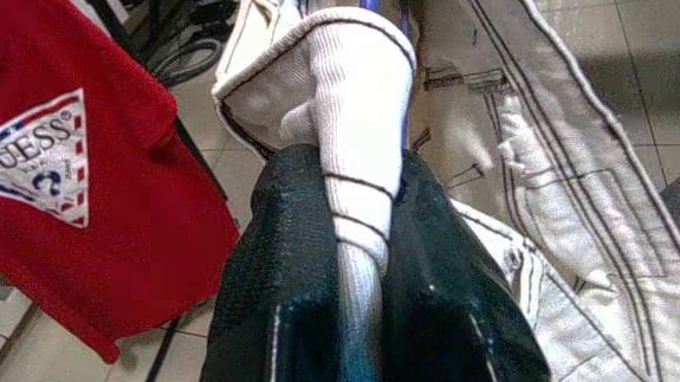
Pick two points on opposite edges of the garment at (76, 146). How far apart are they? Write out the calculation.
True size ≈ 38.5 cm
Edge pixels: (3, 272), (128, 57)
Apparent size = √((128 - 3)² + (272 - 57)²) = 249 px
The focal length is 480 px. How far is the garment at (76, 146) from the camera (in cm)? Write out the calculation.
Depth = focal length × true size / apparent size = 480 × 38.5 / 249 = 74.2 cm
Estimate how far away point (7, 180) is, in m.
0.680
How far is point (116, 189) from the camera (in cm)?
78.2
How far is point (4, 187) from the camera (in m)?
0.682
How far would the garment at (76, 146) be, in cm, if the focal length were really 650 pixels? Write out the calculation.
Depth = focal length × true size / apparent size = 650 × 38.5 / 249 = 100.5 cm
